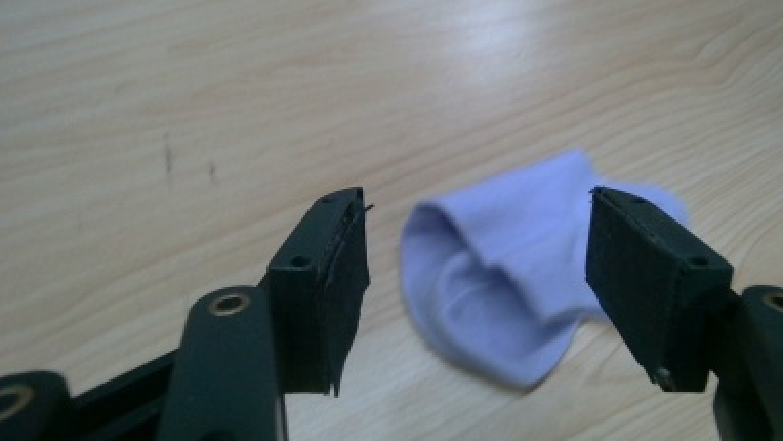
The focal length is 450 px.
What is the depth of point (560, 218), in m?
0.190
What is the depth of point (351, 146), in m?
0.237
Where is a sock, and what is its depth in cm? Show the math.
Position in the image: (501, 298)
Edges: (458, 189), (602, 314)
Size in the image = sqrt((602 - 458)^2 + (314 - 189)^2) = 191 px
Real size ≈ 7.7 cm
Depth = focal length * real size / size in the image = 450 * 7.7 / 191 = 18.1 cm
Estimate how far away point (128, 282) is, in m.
0.193
